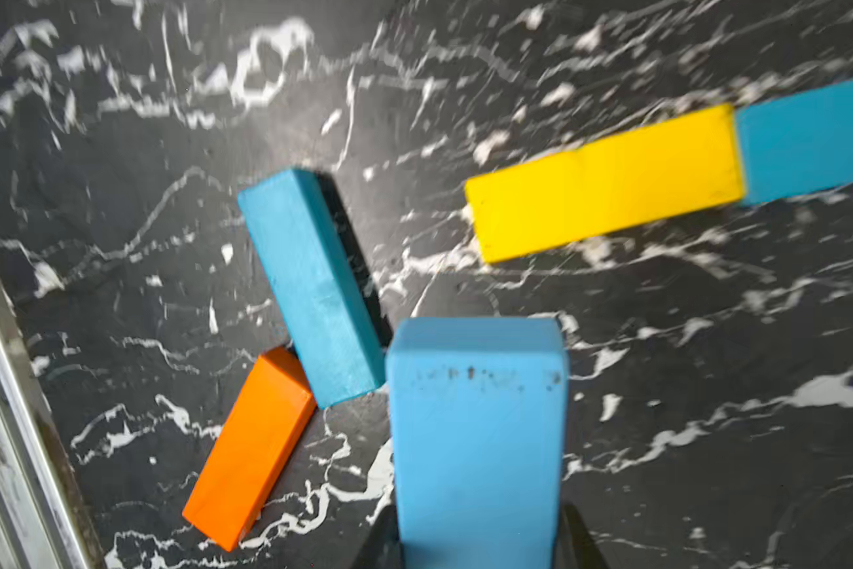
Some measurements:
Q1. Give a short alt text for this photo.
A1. Colorful blocks on a dark marbled surface

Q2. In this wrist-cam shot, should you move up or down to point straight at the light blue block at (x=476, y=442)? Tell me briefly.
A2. The answer is up.

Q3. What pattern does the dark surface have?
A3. White marble-like veining

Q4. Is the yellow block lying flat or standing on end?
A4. Lying flat

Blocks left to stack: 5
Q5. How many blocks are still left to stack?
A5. There are 5 blocks left to stack.

